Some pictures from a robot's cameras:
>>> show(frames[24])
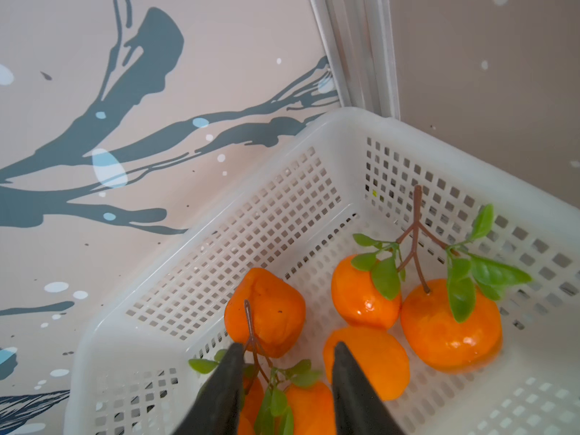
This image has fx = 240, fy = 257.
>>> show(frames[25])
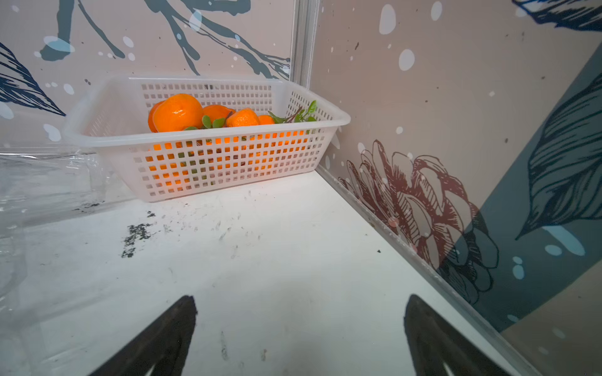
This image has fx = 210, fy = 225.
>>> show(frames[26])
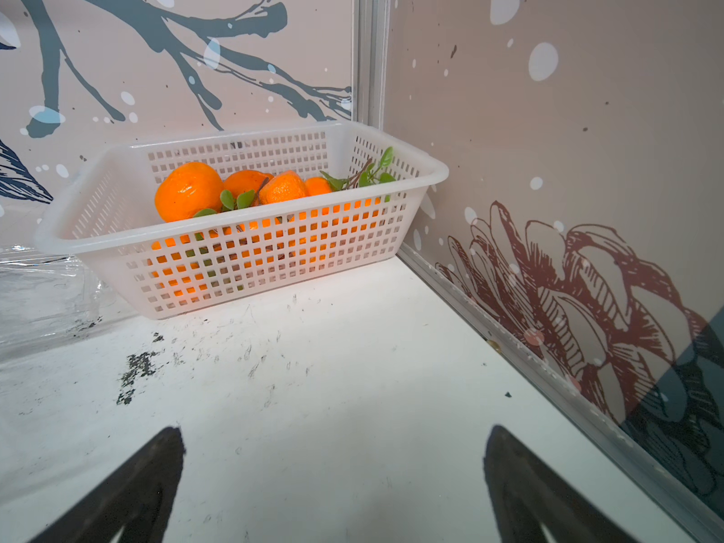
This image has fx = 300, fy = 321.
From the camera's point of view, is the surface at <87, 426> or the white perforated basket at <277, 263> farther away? the white perforated basket at <277, 263>
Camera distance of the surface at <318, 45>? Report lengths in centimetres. 41.6 centimeters
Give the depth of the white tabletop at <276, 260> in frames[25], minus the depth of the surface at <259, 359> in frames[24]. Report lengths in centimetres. 3.3 centimeters
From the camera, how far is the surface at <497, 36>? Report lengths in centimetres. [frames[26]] 26.5 centimeters
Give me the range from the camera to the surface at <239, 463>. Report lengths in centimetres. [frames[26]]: 19.0 centimeters
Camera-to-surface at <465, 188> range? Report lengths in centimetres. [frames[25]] 24.9 centimeters
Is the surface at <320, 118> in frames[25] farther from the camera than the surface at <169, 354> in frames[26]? yes
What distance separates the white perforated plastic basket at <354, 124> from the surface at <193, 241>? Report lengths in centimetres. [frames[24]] 18.8 centimeters
